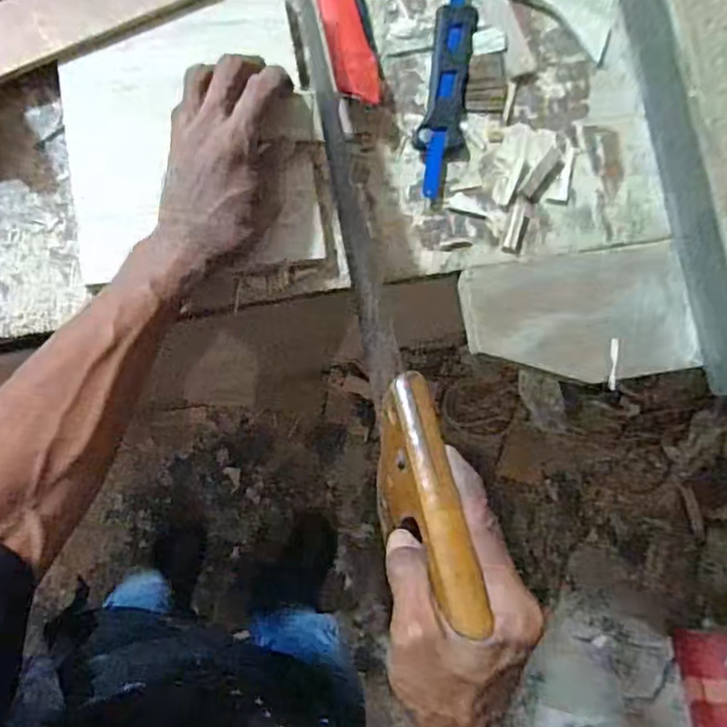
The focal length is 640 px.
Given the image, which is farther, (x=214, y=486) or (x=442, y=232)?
(x=214, y=486)

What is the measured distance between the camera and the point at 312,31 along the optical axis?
488 millimetres

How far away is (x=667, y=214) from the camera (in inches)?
22.00

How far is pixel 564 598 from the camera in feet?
4.70

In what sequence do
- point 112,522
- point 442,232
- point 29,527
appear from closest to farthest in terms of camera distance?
point 29,527 → point 442,232 → point 112,522

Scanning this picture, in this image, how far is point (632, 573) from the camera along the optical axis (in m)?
1.45

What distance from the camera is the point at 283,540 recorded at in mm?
1270

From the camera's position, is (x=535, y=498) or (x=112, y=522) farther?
(x=535, y=498)

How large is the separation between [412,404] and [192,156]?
208 millimetres

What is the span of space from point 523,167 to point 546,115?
0.171 ft

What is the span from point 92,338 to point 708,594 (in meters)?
1.46

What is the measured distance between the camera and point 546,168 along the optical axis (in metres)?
0.54

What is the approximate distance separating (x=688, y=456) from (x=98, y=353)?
4.689 feet

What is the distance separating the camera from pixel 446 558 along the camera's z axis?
329 millimetres

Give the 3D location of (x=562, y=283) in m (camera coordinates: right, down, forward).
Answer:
(0.148, -0.060, 0.536)

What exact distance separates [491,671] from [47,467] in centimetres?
23.4

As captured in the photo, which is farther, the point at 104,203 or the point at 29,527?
the point at 104,203

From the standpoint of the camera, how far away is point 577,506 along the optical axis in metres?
1.46

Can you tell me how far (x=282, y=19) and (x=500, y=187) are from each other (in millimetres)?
207

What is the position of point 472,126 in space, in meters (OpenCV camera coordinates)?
(0.078, -0.182, 0.528)

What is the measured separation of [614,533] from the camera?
1464mm

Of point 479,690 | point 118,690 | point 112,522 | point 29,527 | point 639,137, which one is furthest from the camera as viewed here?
point 112,522

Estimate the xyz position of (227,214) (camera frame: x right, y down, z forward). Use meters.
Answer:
(-0.088, -0.092, 0.397)
